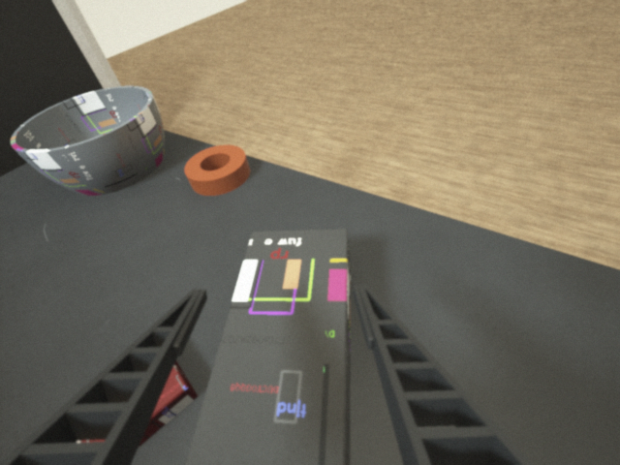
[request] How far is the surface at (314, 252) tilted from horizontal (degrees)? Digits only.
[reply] 0
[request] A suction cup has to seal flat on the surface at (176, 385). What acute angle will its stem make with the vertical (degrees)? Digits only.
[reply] 0
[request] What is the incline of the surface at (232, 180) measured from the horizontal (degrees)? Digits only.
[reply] 90
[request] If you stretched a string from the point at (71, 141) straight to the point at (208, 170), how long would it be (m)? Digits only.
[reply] 0.21
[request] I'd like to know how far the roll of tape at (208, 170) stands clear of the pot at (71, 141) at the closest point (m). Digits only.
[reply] 0.05
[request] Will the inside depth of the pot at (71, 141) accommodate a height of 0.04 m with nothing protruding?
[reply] Yes.
